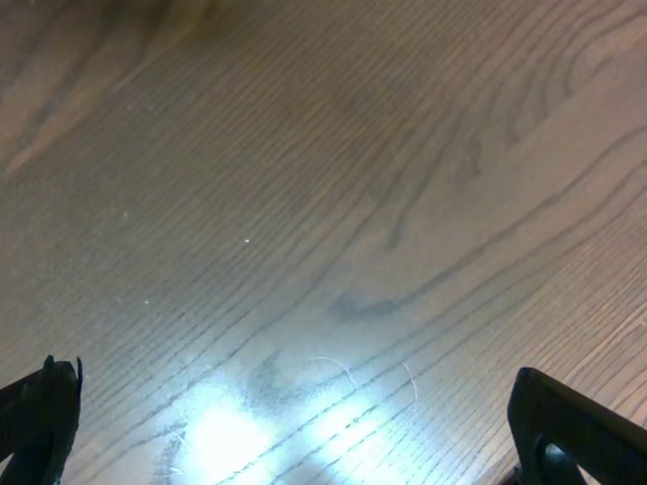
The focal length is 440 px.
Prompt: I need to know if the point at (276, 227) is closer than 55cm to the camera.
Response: Yes

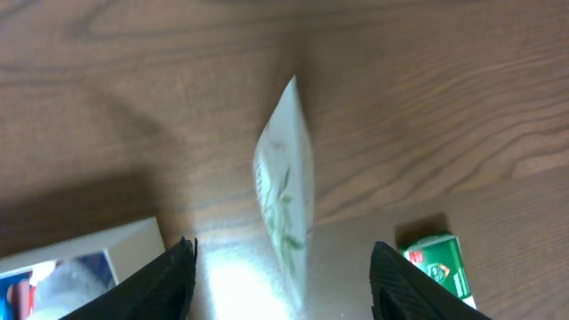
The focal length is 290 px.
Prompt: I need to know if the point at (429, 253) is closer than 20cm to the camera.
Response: No

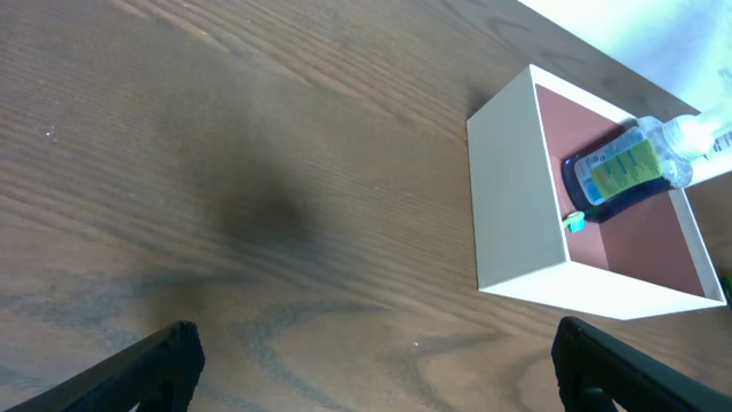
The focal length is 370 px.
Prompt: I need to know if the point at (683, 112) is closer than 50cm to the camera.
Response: No

